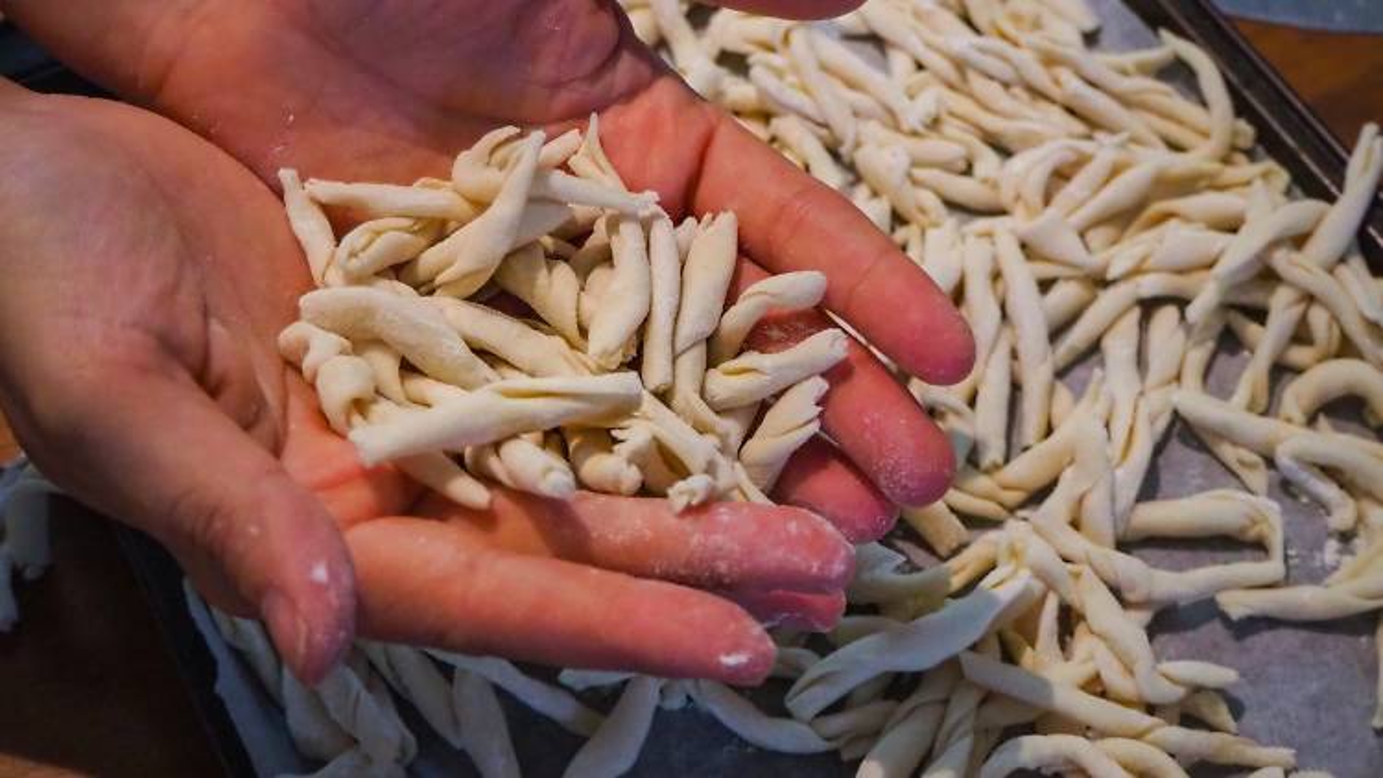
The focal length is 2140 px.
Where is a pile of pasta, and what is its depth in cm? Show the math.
Pixel: (567, 356)
Endpoints: (312, 268), (821, 395)
Size in pixels = √((821 - 312)² + (395 - 268)²) = 525 px
Actual size ≈ 10.5 cm
Depth = focal length × actual size / size in pixels = 2140 × 10.5 / 525 = 42.8 cm
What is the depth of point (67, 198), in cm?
39.6
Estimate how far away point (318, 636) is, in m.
0.35
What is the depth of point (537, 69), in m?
0.47
